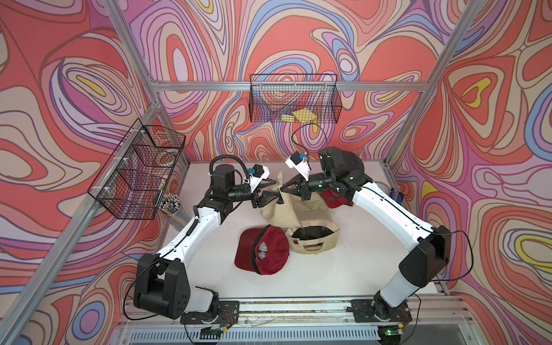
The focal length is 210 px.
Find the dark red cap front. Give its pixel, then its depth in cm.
(265, 250), 89.0 cm
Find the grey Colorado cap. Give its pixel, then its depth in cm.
(343, 161), 60.7 cm
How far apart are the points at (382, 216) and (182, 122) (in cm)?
99.8
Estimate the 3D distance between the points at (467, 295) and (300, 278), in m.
0.595
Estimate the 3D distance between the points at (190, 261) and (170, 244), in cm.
5.8
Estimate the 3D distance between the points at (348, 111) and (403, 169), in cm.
44.4
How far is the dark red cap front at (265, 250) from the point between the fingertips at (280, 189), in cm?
32.1
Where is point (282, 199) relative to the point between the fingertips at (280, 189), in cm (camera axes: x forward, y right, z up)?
0.7, 0.5, -3.3
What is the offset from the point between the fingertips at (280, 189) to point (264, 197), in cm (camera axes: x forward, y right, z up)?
-4.5, -5.2, -2.5
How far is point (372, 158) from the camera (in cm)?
127.4
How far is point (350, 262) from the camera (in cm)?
87.1
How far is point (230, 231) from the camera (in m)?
0.963
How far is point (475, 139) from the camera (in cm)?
71.2
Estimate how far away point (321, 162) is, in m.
0.629
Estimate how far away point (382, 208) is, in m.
0.508
